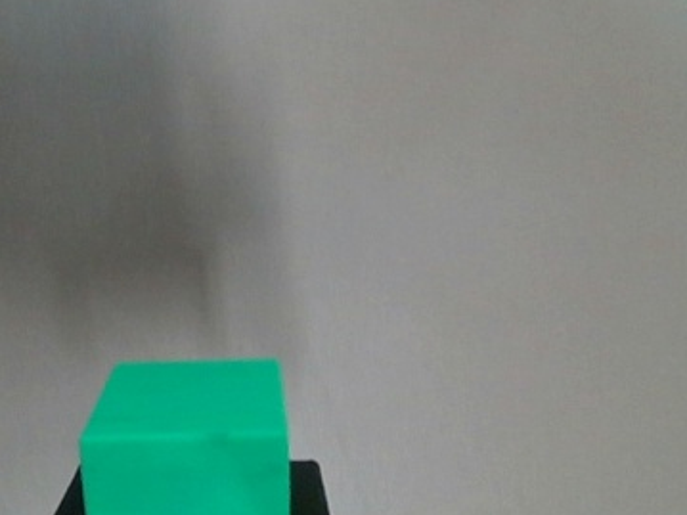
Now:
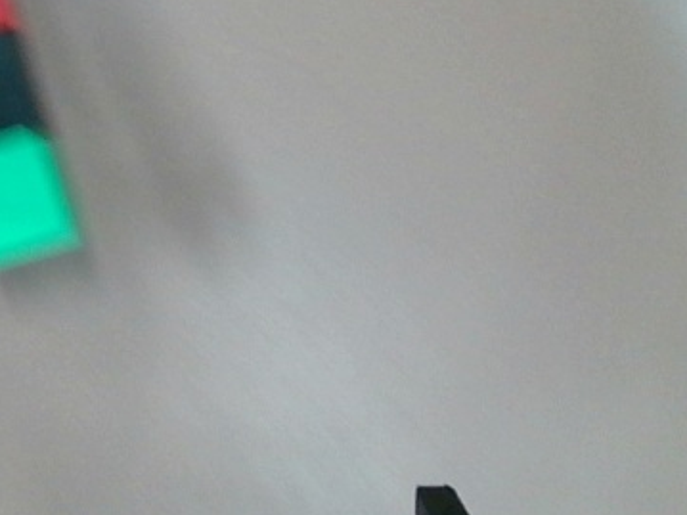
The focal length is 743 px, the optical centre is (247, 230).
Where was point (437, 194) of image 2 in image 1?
out of view
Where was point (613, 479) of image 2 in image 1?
[426, 237]
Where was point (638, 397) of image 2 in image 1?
[480, 141]
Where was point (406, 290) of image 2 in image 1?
out of view
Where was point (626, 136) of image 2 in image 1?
out of view
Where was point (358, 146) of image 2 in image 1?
out of view
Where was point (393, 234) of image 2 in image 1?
out of view
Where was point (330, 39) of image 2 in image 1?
out of view
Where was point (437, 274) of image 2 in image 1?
out of view
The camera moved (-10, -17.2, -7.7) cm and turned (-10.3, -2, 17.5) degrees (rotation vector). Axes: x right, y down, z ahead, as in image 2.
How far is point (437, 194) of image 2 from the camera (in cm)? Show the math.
Match in image 1: out of view, so can't triangulate
Depth by eye ≈ 29.3 cm
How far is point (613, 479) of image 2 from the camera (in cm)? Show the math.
Match in image 1: (426, 237)
Lens distortion: small
With the camera's turn undone = (426, 237) rotated by (10.3, 2, -17.5) degrees = (430, 43)
Shift in y = 43 - 479 = -436 px
Pixels from centre = 43 - 230 = -187 px
Depth = (focal length × move down - pixels from centre × move ahead) / shift = (743 × (-17.2) - (-187) × (-7.7)) / (-436) = (-12779.6 - 1439.9) / (-436) = -14219.5 / (-436) = 32.6 cm
